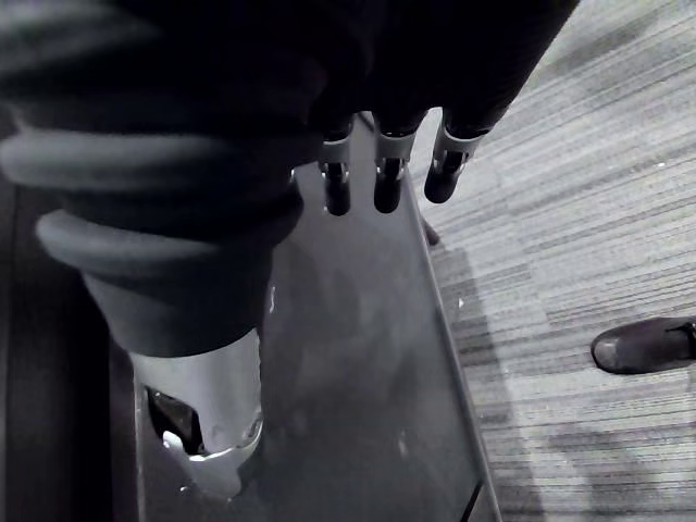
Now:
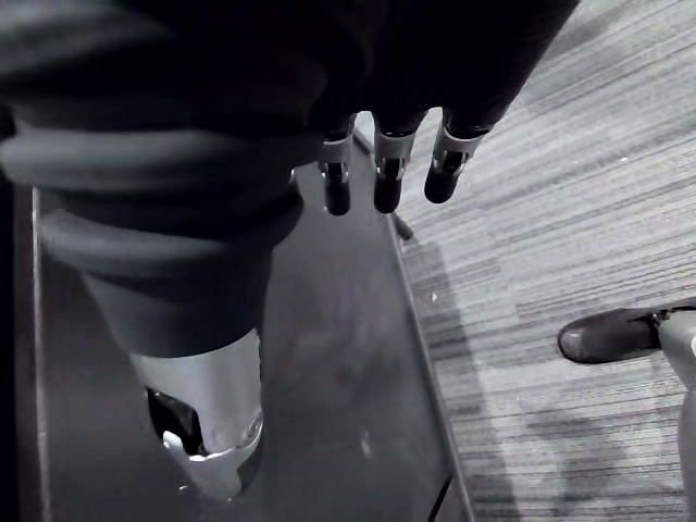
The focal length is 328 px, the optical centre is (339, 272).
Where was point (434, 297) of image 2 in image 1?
[460, 303]
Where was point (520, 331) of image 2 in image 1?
[551, 339]
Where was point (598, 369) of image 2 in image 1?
[633, 379]
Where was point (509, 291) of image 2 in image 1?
[539, 299]
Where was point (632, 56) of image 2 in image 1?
[670, 59]
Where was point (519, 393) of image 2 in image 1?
[549, 402]
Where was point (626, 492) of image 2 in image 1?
[661, 507]
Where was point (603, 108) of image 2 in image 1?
[638, 112]
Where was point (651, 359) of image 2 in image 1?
[689, 371]
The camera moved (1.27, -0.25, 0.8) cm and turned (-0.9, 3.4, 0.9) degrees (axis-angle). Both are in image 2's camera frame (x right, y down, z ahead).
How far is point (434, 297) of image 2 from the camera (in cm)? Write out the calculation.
Same point in image 1: (460, 303)
Lens distortion: small
Corrected for the turn = (460, 303) rotated by (0.9, -3.4, -0.9) degrees = (439, 296)
Shift in x = 439 - 434 = 5 px, too small to triangulate
Depth by eye: about 61.8 cm
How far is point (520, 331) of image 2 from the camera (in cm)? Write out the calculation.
Same point in image 1: (551, 339)
Lens distortion: small
Corrected for the turn = (551, 339) rotated by (0.9, -3.4, -0.9) degrees = (525, 328)
Shift in x = 525 - 520 = 5 px, too small to triangulate
Depth by eye: about 53.7 cm
